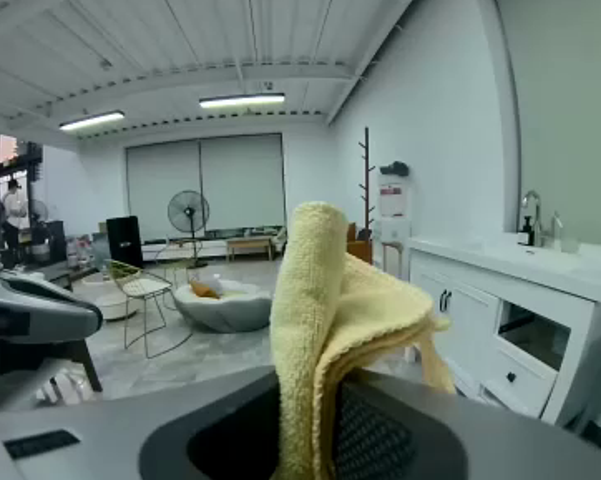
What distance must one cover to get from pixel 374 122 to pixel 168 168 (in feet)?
13.370

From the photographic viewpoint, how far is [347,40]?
251.5 centimetres

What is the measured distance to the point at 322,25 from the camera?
2.230 m

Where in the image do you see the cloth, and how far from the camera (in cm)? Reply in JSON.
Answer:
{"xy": [322, 354], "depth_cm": 8.7}

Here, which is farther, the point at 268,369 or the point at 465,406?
the point at 268,369

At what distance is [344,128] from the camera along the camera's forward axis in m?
4.264

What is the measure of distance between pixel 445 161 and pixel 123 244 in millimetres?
5172

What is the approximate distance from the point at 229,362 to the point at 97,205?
5257 mm

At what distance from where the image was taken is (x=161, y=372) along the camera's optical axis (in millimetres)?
1521

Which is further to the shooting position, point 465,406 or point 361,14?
point 361,14

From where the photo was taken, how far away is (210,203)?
4.963 meters

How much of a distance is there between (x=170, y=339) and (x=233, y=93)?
3630mm

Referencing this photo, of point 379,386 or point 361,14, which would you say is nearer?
point 379,386

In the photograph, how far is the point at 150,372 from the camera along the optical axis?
4.963 feet

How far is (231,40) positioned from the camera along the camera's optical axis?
2416 mm

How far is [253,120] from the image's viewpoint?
4.773 meters

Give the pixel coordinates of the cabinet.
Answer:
(533, 313)

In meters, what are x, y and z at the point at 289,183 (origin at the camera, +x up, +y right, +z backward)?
(1.138, -0.222, -4.970)

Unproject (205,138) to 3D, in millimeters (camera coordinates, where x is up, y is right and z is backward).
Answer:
(2059, -1959, -4768)
